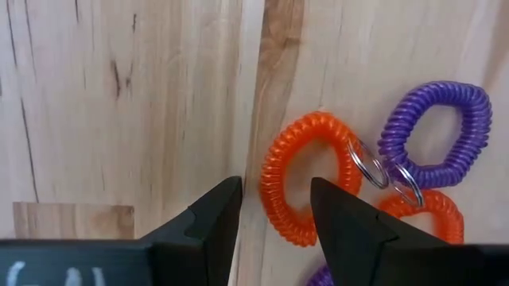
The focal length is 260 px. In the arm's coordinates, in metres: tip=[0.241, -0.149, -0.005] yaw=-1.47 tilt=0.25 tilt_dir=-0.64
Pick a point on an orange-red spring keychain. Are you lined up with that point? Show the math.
Orange-red spring keychain: pixel (319, 126)
Spot straight below the gripper: (280, 190)
Gap right in the image ~ 0.014 m
Gap up in the image ~ 0.028 m
Image right, in the arm's axes = (cos(yaw), sin(yaw)) = (cos(-1.47), sin(-1.47)) = (0.101, -0.995)
Image up, in the arm's axes = (-sin(yaw), cos(yaw)) = (0.995, 0.101)
Move = gap right * image right + gap up * image up = 0.014 * (0.101, -0.995) + 0.028 * (0.995, 0.101) = (0.029, -0.011) m
New position = tip + move = (0.241, -0.149) + (0.029, -0.011) = (0.270, -0.160) m
Length of the move = sqrt(0.029**2 + (-0.011)**2) = 0.031 m
Lined up (within 0.02 m)? 0.031 >= 0.02, so no
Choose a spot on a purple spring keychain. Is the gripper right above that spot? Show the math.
Purple spring keychain: pixel (456, 94)
Spot straight below the gripper: (280, 190)
Gap right in the image ~ 0.071 m
Gap up in the image ~ 0.040 m
Image right, in the arm's axes = (cos(yaw), sin(yaw)) = (cos(-1.47), sin(-1.47)) = (0.101, -0.995)
Image up, in the arm's axes = (-sin(yaw), cos(yaw)) = (0.995, 0.101)
Move = gap right * image right + gap up * image up = 0.071 * (0.101, -0.995) + 0.040 * (0.995, 0.101) = (0.047, -0.067) m
New position = tip + move = (0.241, -0.149) + (0.047, -0.067) = (0.288, -0.216) m
Length of the move = sqrt(0.047**2 + (-0.067)**2) = 0.082 m
Lined up (within 0.02 m)? 0.082 >= 0.02, so no
